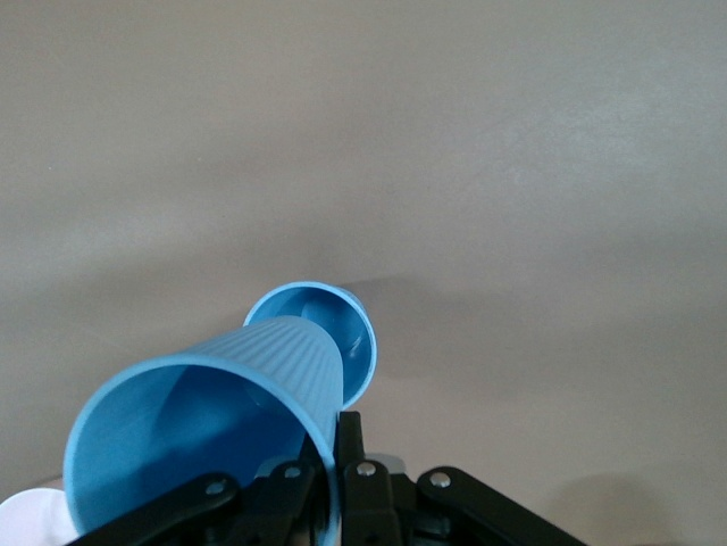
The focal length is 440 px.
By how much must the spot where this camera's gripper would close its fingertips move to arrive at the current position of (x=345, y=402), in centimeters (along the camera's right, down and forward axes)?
(-0.2, 2.2, 11.9)

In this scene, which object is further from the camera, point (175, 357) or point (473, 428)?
point (473, 428)

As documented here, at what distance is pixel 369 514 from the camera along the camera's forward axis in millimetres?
91

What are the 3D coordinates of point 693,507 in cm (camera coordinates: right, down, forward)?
(26.5, 18.9, 35.4)

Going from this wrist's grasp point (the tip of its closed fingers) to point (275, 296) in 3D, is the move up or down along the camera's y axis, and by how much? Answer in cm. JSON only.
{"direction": "up", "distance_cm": 4.6}

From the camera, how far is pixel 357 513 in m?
0.09

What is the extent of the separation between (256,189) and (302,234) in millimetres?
55

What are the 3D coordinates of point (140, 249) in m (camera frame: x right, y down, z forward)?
(-0.199, -0.022, 0.384)

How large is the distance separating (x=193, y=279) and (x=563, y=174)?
1.044 feet

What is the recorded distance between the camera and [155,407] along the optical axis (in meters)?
0.17

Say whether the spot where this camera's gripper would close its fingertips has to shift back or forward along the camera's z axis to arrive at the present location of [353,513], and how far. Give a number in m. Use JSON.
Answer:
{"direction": "back", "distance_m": 0.072}

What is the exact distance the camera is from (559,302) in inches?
13.83

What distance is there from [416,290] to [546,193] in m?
0.13

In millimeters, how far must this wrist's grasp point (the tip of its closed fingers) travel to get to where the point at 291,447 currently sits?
45

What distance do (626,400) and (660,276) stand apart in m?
0.10

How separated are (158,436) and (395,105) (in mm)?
289

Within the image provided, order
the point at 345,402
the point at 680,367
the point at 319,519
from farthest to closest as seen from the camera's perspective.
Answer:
the point at 680,367
the point at 345,402
the point at 319,519

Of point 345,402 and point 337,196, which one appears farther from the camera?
point 337,196

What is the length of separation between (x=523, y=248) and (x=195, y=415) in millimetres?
270

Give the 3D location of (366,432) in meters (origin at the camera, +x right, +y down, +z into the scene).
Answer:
(0.000, 0.136, 0.377)

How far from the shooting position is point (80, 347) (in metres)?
0.40

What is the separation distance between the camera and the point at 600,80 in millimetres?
334

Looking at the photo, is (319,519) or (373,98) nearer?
(319,519)

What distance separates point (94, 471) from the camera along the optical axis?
0.455 ft

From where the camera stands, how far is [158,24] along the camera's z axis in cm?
36.5

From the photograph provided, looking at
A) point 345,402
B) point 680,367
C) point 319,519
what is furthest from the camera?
point 680,367

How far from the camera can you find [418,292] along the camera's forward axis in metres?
0.36
